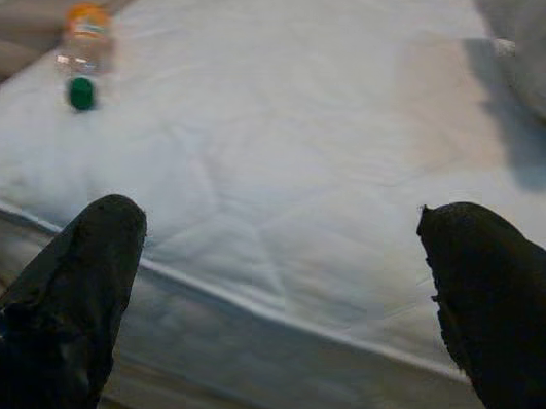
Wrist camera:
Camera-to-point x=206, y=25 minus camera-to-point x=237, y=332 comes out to 17.6 centimetres.
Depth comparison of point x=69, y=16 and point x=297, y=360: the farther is point x=69, y=16.
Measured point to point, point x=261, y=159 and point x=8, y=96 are 32.4 centimetres apart.
